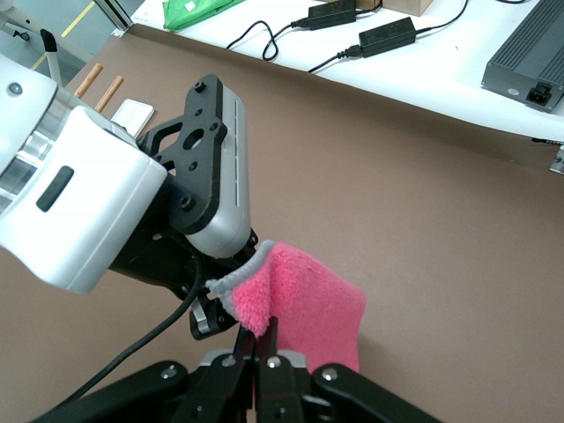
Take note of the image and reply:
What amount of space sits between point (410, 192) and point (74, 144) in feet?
1.712

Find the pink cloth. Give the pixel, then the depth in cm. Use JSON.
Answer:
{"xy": [308, 300], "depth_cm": 18.2}

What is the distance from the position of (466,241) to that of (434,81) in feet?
1.079

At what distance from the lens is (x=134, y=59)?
3.243 ft

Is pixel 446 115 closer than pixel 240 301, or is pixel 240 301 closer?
pixel 240 301

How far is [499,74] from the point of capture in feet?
1.893

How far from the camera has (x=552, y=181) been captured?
1.696 ft

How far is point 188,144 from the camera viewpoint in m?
0.195

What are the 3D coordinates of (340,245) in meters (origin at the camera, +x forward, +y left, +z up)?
(0.577, -0.095, -0.055)

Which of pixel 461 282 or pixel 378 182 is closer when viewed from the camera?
pixel 461 282

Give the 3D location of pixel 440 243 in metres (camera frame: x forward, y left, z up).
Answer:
(0.529, -0.243, -0.048)

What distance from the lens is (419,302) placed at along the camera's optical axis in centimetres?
50.4

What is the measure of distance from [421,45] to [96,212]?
2.450 ft

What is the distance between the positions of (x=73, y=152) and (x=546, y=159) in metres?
0.637

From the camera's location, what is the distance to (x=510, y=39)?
58.3 cm

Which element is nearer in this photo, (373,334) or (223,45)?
(373,334)

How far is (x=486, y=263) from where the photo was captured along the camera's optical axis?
49.8 centimetres

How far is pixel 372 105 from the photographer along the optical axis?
674 mm
